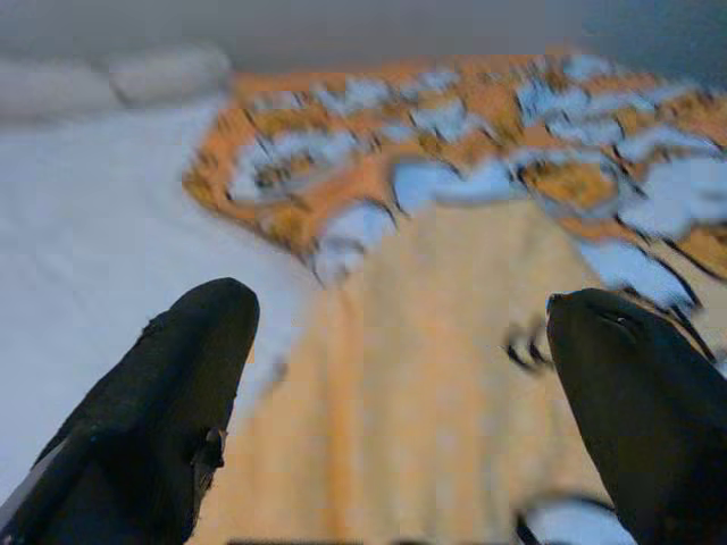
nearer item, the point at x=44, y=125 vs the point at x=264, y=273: the point at x=264, y=273
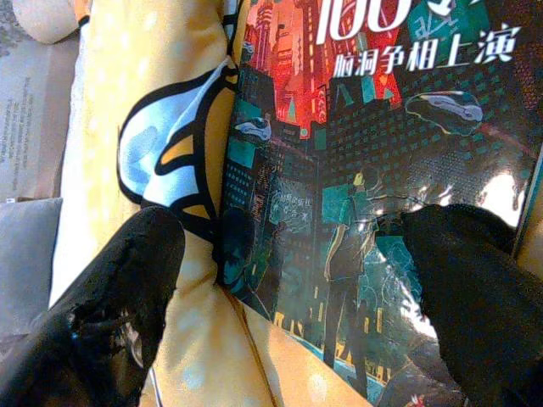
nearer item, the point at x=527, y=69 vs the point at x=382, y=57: the point at x=527, y=69
